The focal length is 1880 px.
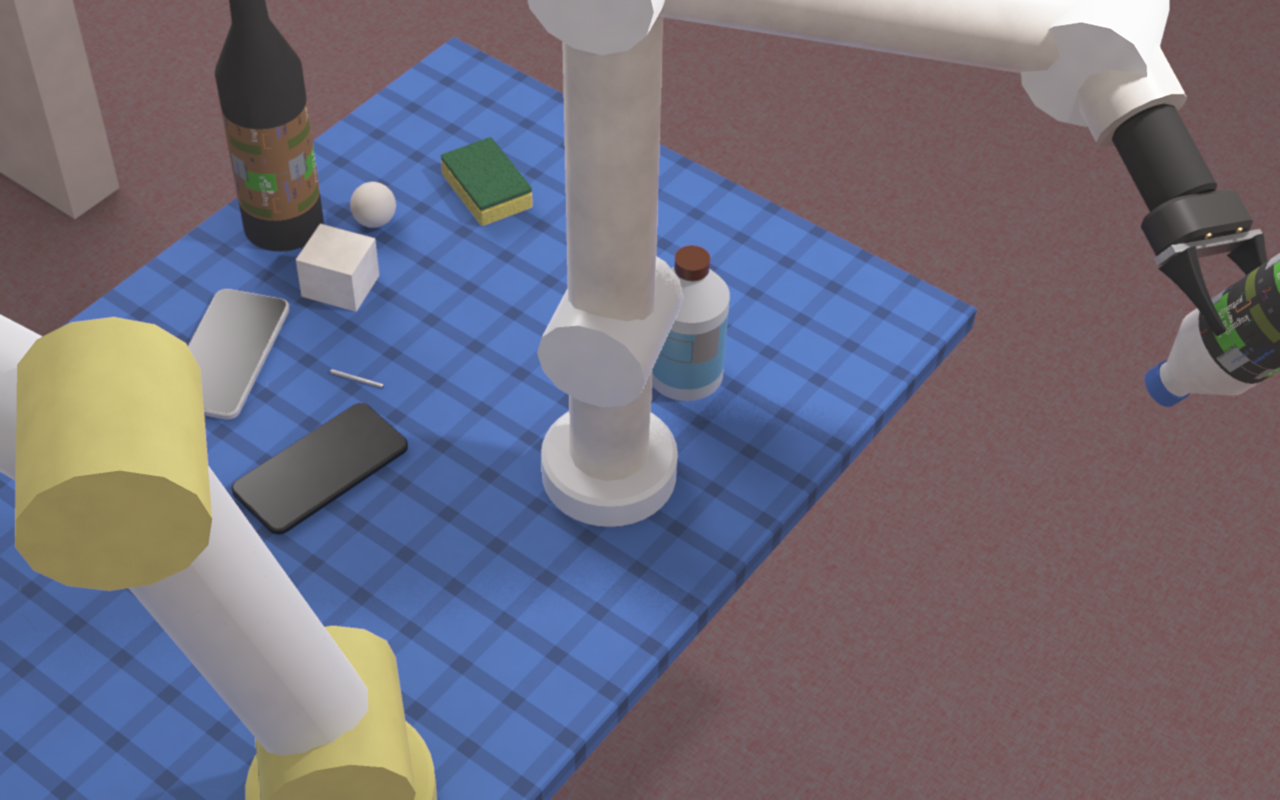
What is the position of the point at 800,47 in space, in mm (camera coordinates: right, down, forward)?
(273, -601, 3201)

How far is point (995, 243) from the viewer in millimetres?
2896

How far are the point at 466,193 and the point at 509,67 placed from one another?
8.55 inches

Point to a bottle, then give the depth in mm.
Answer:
(1228, 350), 1226 mm

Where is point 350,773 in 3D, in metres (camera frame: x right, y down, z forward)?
(-0.192, 0.248, 1.249)

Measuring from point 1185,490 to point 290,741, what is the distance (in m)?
1.667

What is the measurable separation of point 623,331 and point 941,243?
1576 millimetres

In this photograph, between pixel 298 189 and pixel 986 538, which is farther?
pixel 986 538

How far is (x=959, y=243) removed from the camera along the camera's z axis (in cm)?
289.4

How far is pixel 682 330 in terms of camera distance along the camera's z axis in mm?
1588

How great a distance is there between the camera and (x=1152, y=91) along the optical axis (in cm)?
125.7

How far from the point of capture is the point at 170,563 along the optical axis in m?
1.045

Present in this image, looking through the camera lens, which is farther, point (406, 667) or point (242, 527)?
point (406, 667)

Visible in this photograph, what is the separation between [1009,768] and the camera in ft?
7.511

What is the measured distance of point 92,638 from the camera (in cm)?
147.7

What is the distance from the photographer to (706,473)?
5.254 feet

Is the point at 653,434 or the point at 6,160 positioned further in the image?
the point at 6,160

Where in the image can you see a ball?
(373,204)

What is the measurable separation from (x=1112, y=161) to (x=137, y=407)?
2.295 m
